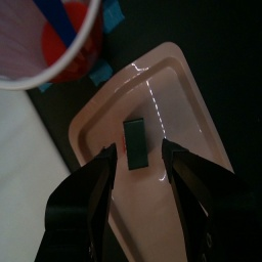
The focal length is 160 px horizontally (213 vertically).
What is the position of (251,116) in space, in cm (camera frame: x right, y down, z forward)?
(16.5, -1.6, 21.9)

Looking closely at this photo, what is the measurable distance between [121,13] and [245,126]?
203 mm

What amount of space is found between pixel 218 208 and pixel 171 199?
0.16 m

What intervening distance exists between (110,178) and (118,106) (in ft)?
0.34

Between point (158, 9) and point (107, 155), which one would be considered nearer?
point (107, 155)

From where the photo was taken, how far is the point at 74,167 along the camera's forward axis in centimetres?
21.6

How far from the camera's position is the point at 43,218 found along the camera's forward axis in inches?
8.61

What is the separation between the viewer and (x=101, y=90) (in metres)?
0.21

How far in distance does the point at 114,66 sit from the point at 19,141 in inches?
5.83

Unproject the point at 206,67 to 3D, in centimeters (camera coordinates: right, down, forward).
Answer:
(9.9, -6.4, 21.2)

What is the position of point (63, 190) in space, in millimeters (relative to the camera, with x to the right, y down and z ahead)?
(-33, 22, 78)

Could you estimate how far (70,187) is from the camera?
81 mm

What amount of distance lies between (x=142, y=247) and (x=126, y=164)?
0.09 meters

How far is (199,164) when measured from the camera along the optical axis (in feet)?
0.31

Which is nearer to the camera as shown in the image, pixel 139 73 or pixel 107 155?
pixel 107 155

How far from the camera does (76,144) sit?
8.11 inches

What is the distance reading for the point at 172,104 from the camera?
0.21m

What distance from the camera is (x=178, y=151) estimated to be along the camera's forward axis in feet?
0.37

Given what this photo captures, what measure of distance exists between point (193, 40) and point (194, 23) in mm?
17

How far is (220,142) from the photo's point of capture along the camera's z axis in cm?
21.2
